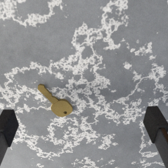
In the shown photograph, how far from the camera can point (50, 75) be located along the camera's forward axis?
15.7 centimetres

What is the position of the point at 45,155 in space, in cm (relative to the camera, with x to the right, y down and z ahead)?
(-5.3, 9.9, 22.6)

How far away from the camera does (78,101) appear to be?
0.576 feet

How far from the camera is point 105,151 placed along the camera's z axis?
0.736 feet

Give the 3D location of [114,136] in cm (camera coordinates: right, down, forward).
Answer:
(3.9, 6.7, 20.7)

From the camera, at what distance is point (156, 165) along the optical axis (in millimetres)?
246

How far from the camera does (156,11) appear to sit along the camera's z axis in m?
0.128

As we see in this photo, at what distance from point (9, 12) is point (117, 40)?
89 mm

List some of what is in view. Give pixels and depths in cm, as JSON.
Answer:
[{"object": "key", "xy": [56, 103], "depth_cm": 17.2}]

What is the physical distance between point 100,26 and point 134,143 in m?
0.160

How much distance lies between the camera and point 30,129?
7.76 inches

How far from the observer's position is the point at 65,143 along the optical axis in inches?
8.36

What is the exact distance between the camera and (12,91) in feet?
0.546
